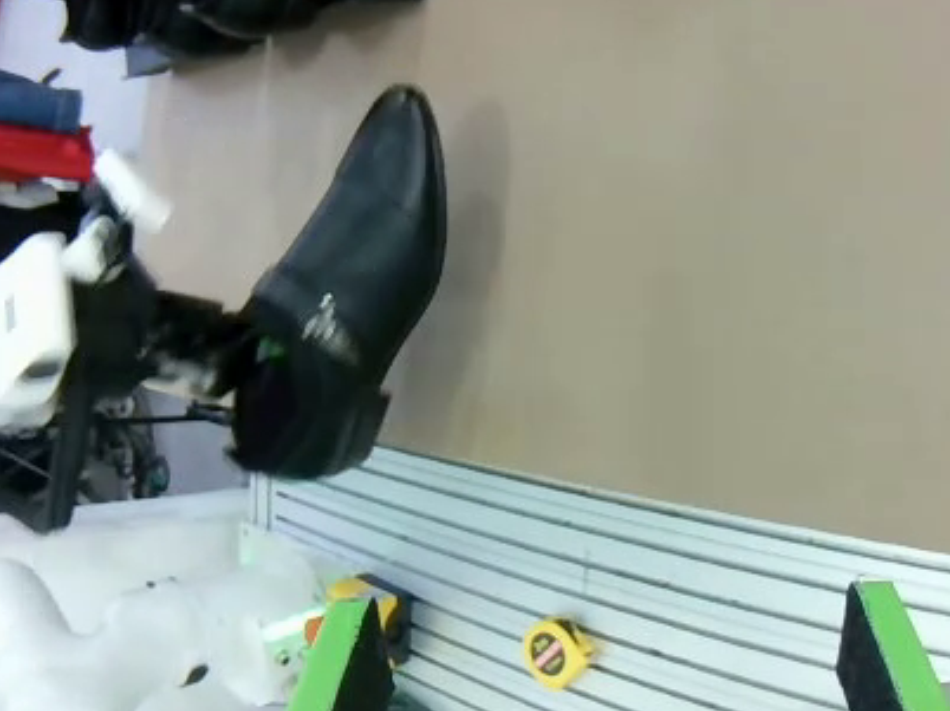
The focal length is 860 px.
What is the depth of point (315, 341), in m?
0.510
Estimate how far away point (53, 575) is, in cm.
162.8
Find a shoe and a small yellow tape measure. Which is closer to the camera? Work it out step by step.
Shoe: pixel (334, 310), depth ≈ 51.5 cm
Small yellow tape measure: pixel (556, 648), depth ≈ 71.3 cm
Depths: 51.5 < 71.3
Closer to the camera: shoe
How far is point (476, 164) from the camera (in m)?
0.592
